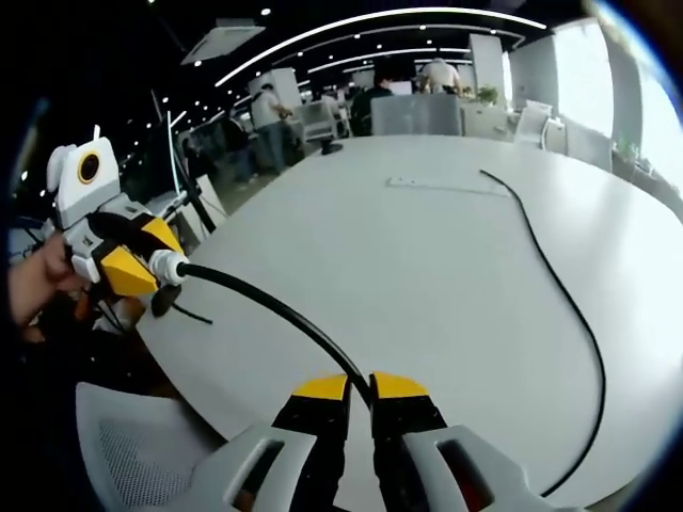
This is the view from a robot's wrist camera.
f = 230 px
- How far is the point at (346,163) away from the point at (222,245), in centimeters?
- 48 centimeters
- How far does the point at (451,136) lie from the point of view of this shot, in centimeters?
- 87 centimeters
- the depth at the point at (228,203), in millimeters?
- 2999 millimeters
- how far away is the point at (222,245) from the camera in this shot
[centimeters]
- 49 centimeters
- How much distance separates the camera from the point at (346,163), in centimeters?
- 72 centimeters
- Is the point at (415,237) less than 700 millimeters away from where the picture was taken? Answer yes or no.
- Yes
